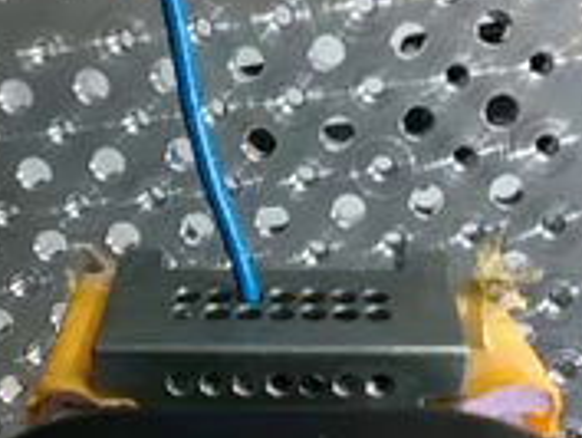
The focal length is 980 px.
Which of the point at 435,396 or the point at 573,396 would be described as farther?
the point at 573,396

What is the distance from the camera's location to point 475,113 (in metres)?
0.24

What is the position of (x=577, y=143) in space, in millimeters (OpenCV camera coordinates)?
(70, -18, 243)

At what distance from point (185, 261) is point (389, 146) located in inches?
2.43

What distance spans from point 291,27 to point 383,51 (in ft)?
0.08

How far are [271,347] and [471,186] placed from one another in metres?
0.14

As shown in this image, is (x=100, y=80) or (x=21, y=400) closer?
(x=100, y=80)

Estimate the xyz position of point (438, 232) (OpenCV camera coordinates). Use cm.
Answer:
(3.8, 0.3, 25.3)

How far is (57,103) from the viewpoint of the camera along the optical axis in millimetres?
251

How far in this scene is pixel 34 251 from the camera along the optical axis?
263 millimetres

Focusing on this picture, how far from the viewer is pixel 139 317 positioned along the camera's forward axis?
118 mm

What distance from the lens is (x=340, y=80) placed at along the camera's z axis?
0.24 meters

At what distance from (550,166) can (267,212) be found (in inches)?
2.82

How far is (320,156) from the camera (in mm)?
249

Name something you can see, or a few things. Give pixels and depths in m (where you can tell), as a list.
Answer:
- grey connector (241,380): 0.114 m
- blue cable (189,93)

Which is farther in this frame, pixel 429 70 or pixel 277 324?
pixel 429 70

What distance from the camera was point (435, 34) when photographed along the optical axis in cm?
23.9

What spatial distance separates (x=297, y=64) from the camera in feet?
0.80
